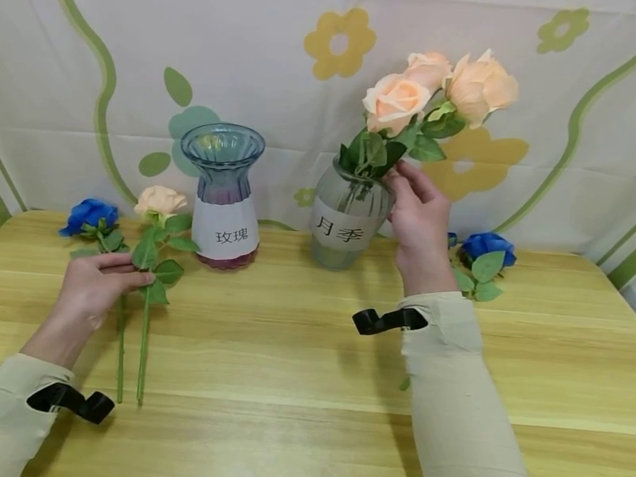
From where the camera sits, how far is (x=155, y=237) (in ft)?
1.620

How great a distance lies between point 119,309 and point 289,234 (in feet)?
0.993

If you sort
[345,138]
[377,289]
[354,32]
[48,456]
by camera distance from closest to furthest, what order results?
[48,456], [354,32], [345,138], [377,289]

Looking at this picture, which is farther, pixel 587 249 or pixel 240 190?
pixel 587 249

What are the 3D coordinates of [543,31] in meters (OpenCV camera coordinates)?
(0.243, -0.251, 0.458)

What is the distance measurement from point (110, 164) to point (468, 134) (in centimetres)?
52.7

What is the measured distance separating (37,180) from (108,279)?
0.335 m

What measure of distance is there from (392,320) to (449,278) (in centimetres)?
7.6

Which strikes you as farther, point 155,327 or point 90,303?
point 155,327

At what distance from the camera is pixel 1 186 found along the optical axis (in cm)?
52.4

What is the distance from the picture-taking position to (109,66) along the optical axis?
433 millimetres

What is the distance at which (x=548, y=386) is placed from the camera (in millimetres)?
511

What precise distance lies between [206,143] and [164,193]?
0.451ft

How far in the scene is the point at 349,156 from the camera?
1.602ft

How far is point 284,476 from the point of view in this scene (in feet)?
1.201

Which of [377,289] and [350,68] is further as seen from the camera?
[377,289]

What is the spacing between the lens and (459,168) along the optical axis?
58.6 centimetres

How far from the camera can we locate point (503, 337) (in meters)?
0.553

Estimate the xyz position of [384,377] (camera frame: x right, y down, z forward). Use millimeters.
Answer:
(80, 191, 472)

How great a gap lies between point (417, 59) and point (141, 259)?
41.7 cm

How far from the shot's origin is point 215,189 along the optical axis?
44.3cm

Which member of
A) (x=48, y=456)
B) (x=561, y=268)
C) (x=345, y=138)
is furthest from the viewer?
(x=561, y=268)

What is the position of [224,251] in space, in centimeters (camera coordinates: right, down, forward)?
(-13.3, 2.1, 51.0)
